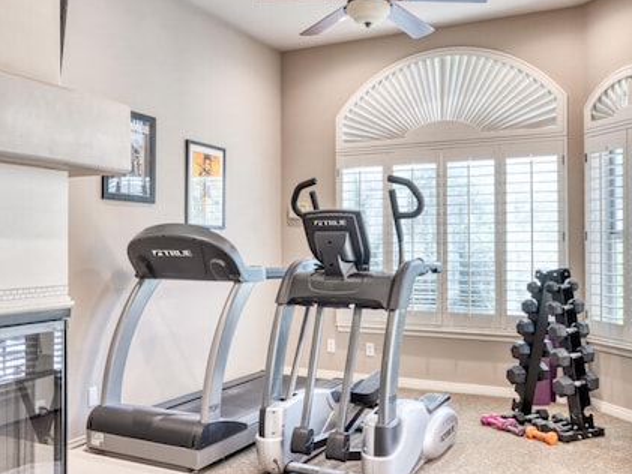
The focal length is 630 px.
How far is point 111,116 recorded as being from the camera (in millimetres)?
2015

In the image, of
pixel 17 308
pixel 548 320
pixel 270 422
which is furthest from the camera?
pixel 548 320

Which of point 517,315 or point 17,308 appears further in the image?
point 517,315

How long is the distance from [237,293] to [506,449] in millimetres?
2018

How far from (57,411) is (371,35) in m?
4.83

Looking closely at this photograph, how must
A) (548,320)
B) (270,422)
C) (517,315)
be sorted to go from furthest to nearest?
(517,315), (548,320), (270,422)

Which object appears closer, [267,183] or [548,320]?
[548,320]

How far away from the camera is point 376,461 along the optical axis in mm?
3273

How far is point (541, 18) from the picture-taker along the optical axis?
17.7 feet

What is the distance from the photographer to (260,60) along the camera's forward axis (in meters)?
6.08

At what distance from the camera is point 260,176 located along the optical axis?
19.9 ft

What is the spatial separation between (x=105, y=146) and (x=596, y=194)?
13.7 ft

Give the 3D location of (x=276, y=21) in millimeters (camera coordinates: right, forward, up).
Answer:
(-344, 5516, 1885)

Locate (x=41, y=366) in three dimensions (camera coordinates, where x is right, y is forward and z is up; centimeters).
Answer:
(-87, 199, -41)

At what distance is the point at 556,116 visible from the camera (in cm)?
535

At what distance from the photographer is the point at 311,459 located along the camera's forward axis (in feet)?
12.9

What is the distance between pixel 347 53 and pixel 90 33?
2.74 metres

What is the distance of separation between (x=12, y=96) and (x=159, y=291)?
3.08m

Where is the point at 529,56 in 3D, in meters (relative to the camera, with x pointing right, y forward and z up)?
(1.82, 5.45, 1.55)

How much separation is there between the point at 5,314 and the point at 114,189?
99.4 inches

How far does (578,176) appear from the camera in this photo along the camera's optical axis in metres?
5.27

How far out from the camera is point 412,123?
19.3 ft

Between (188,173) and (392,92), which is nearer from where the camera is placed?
(188,173)
